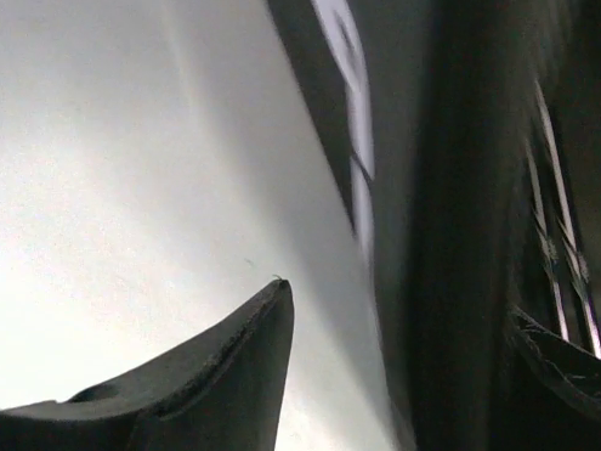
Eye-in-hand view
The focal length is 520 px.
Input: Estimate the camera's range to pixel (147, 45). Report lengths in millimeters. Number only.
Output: 191
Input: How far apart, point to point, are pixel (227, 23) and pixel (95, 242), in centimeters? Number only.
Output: 9.1
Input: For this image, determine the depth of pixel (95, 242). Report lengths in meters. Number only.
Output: 0.193
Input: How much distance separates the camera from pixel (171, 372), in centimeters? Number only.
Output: 9.1
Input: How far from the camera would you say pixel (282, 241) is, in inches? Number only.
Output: 8.6
